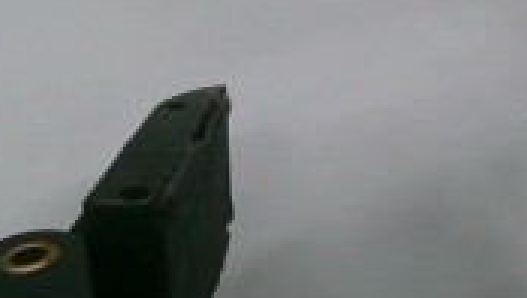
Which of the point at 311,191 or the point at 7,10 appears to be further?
the point at 7,10

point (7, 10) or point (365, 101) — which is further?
point (7, 10)

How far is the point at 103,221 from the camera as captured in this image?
0.068 metres

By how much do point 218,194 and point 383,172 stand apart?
49 mm

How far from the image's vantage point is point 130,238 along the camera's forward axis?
0.068 metres

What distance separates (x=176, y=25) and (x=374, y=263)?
0.235 feet

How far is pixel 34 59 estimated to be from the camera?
5.89 inches

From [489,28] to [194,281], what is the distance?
10.1 cm

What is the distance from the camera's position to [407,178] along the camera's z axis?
5.02 inches

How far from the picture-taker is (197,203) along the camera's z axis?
0.261 feet

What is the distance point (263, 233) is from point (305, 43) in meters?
0.047

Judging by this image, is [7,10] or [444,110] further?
[7,10]

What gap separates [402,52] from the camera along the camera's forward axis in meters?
0.144

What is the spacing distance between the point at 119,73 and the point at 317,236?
0.058 metres

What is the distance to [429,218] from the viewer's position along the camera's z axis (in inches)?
4.84

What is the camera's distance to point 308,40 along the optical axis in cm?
14.7

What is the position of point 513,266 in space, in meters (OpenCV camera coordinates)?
(0.046, 0.021, 0.117)

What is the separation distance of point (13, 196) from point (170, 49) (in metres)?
0.045

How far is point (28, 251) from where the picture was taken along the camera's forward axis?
69 mm

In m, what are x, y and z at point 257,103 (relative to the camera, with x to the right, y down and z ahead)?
(-0.001, -0.010, 0.139)

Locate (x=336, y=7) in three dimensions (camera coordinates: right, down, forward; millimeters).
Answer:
(17, -34, 152)
